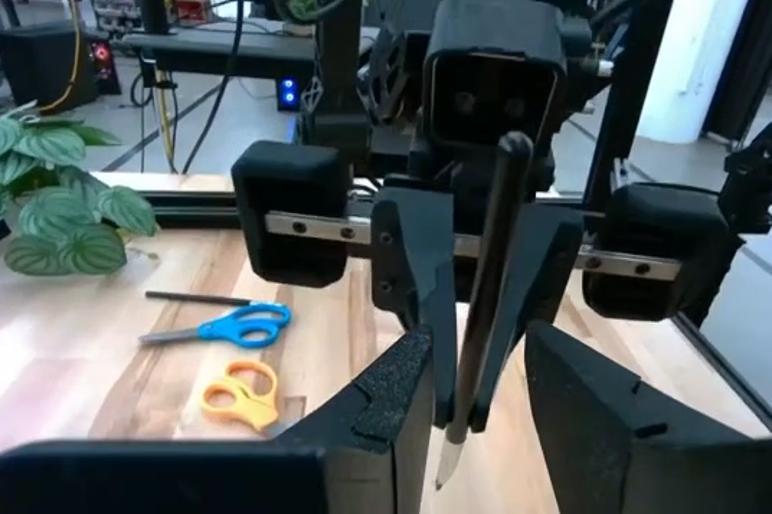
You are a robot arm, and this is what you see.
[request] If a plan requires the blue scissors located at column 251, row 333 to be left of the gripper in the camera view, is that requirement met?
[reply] Yes
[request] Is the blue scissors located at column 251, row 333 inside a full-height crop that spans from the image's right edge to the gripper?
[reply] No
